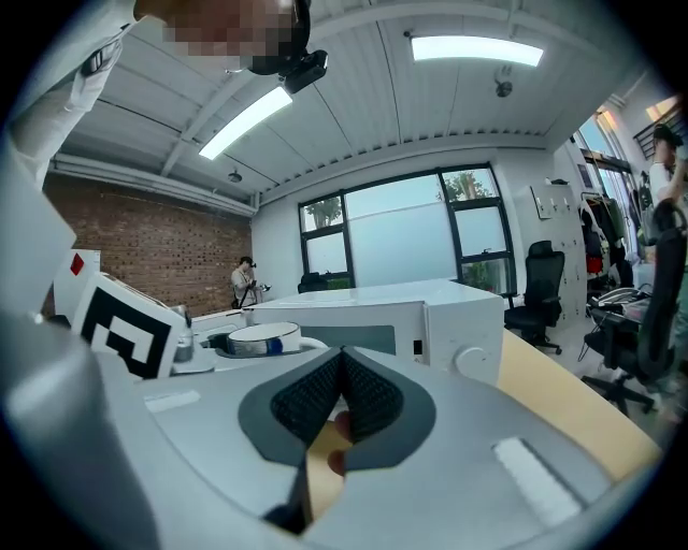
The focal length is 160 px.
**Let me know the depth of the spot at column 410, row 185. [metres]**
2.295 m.

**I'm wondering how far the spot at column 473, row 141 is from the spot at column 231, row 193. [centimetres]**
427.4 cm.

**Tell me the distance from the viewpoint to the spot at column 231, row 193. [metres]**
2.676 m.

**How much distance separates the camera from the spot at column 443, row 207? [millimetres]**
2120 mm.

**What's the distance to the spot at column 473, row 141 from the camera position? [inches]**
62.8 in.

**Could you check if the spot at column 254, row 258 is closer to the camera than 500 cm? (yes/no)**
Yes.

